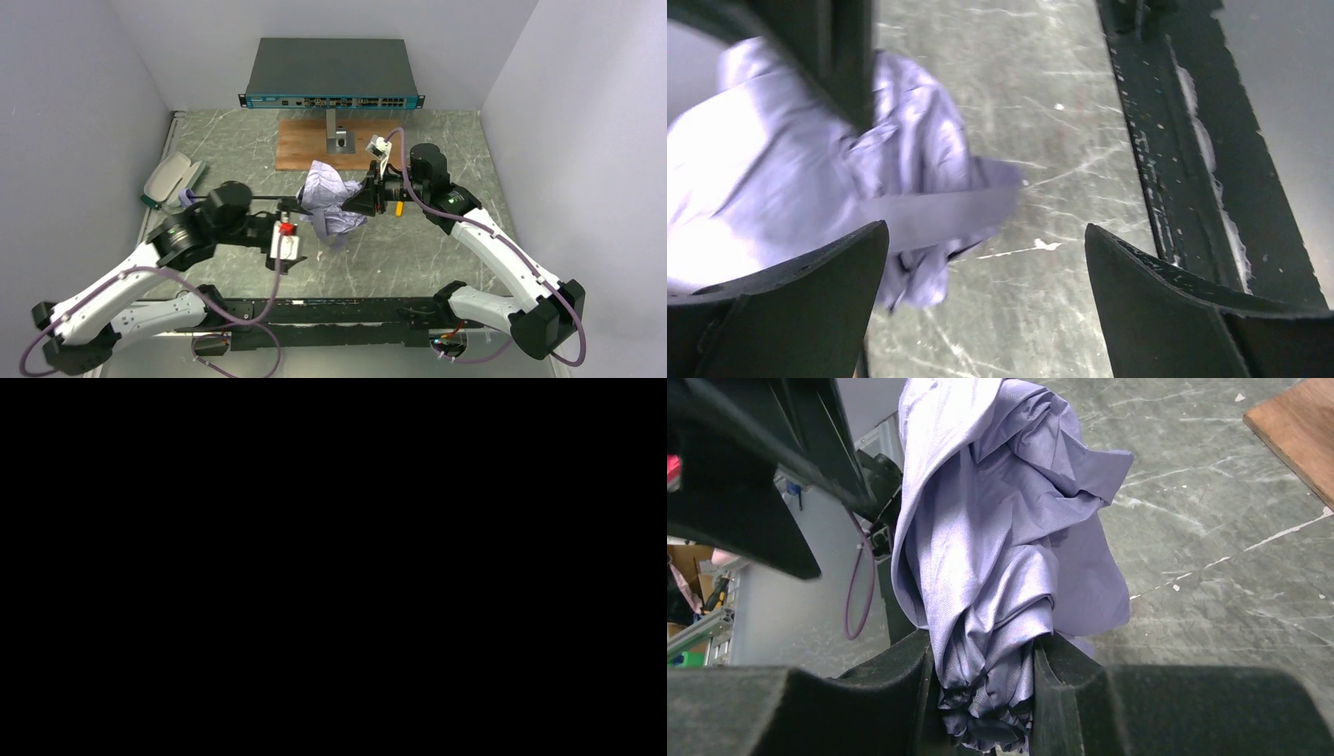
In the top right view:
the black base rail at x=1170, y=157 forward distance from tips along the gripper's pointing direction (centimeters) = 18
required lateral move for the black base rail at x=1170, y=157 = right
